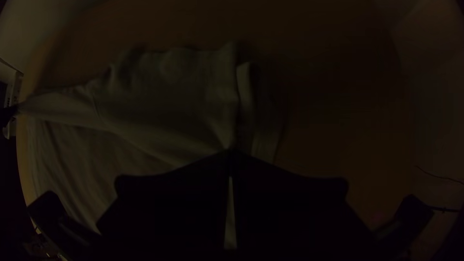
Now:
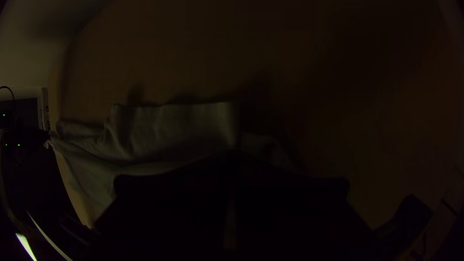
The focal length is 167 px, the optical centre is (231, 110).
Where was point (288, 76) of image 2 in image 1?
[266, 51]
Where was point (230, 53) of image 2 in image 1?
[228, 35]
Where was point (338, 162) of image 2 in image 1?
[308, 111]
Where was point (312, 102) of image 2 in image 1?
[283, 68]
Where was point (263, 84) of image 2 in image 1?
[250, 54]
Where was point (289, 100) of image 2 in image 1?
[268, 65]
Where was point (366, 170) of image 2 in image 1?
[332, 121]
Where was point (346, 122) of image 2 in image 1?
[308, 82]
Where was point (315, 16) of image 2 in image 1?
[284, 21]
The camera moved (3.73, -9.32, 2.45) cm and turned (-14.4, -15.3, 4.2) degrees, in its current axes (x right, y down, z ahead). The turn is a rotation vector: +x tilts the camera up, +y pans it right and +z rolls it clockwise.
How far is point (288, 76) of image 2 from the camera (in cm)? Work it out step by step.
In image 1: (266, 51)
Lens distortion: small
Corrected for the turn = (266, 51) rotated by (14.4, 15.3, -4.2) degrees = (319, -17)
Shift in y = -17 - 76 = -93 px
Pixels from centre = -17 - 110 = -127 px
Depth = (focal length · move down - pixels from centre · move ahead) / shift = (167 · (-9.32) - (-127) · 2.45) / (-93) = (-1556.44 - (-311.15)) / (-93) = -1245.29 / (-93) = 13.4 cm
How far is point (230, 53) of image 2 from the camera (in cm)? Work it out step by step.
In image 1: (228, 35)
Lens distortion: too large to triangulate
Depth ≈ 13.8 cm
